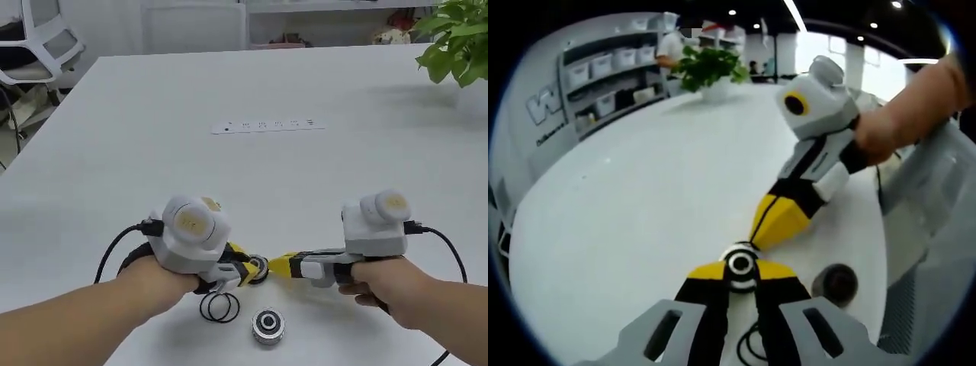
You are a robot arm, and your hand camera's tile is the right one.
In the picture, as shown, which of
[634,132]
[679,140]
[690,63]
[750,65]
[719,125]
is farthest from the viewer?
[750,65]

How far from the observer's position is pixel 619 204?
0.666 ft

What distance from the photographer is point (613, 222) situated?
17.4cm

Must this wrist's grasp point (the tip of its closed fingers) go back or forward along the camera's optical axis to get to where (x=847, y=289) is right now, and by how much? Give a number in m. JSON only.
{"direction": "back", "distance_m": 0.025}

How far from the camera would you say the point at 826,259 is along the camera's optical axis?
0.134 metres

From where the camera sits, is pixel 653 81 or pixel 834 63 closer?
pixel 834 63

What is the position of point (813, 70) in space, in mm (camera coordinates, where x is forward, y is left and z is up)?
(114, -73, 113)

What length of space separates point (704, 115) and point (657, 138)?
0.688ft

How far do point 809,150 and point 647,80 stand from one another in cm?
290.5

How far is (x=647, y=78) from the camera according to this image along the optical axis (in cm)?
190.2

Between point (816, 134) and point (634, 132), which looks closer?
point (816, 134)

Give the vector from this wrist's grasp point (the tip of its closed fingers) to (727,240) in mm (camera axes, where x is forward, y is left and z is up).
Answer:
(45, 14, 4)

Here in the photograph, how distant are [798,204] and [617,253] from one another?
0.656 feet

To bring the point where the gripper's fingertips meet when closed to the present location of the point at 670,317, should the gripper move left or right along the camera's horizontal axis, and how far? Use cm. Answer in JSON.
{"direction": "left", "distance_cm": 3.3}

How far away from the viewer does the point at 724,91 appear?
0.665 m

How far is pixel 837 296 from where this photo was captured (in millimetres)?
89

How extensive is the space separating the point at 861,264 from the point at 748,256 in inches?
4.97

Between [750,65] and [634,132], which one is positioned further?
[750,65]

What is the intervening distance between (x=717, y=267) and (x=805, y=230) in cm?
11.1

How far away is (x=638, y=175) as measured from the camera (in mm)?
257

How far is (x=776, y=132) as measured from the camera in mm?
368

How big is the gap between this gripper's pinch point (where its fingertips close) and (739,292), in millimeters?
29

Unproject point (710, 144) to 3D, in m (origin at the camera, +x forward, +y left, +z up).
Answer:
(0.328, 0.056, 0.090)

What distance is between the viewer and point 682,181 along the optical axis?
0.238 metres

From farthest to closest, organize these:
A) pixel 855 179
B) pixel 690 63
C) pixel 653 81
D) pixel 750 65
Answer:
pixel 750 65 → pixel 653 81 → pixel 690 63 → pixel 855 179

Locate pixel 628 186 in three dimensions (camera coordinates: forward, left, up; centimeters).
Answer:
(23.4, 18.8, 0.2)

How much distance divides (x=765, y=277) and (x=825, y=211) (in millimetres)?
137
